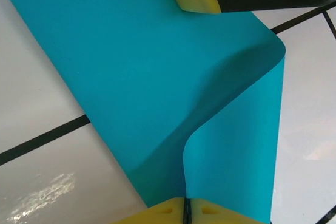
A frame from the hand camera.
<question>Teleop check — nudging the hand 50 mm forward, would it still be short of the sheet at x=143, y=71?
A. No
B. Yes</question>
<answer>A.</answer>
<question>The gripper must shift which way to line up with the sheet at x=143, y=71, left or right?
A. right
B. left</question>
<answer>B.</answer>
